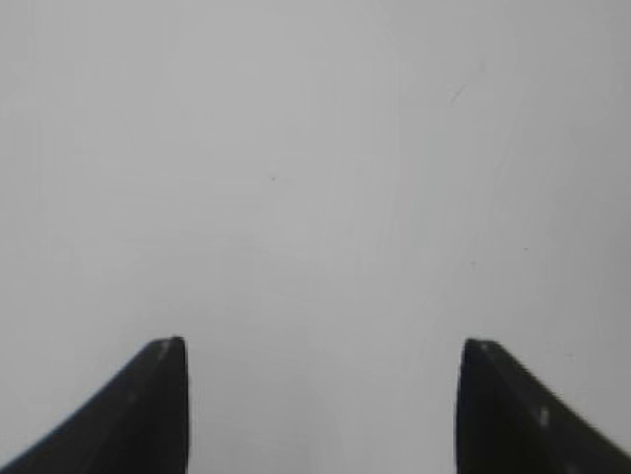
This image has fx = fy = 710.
the spot at (41, 260) distance to camera - 426 millimeters
the spot at (35, 257) distance from the spot at (324, 166) - 187 millimeters
the spot at (324, 166) z-depth - 473 millimeters
closer to viewer the spot at (117, 444) vs the spot at (303, 429) - The spot at (117, 444)
dist the spot at (6, 63) to the spot at (303, 429) - 370 millimeters
sensor-to-spot at (6, 63) distance - 541 millimeters
